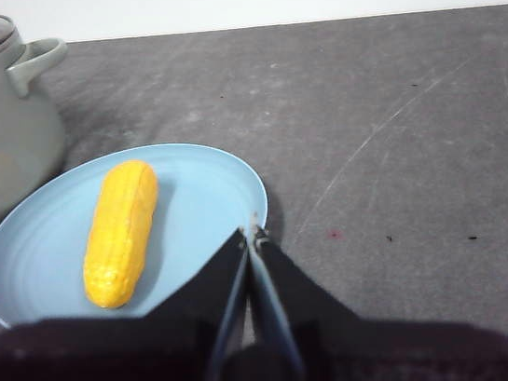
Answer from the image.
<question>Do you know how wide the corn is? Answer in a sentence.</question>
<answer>The breadth of the corn is about 37 millimetres.</answer>
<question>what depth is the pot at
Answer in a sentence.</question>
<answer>The estimated depth of the pot from the camera is 321 millimetres.</answer>
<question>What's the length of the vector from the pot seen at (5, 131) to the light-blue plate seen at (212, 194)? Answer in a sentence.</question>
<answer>In the real scene, the pot seen at (5, 131) and the light-blue plate seen at (212, 194) are separated by 165 millimetres, point to point.</answer>
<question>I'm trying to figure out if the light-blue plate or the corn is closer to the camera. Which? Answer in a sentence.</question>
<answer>Looking at the light-blue plate and the corn, what sits nearer the lens is the corn.</answer>
